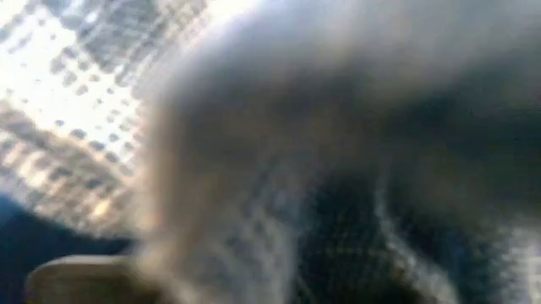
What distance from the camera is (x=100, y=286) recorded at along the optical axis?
0.037 m

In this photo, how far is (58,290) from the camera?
3.8 centimetres

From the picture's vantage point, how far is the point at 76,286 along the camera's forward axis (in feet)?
0.122
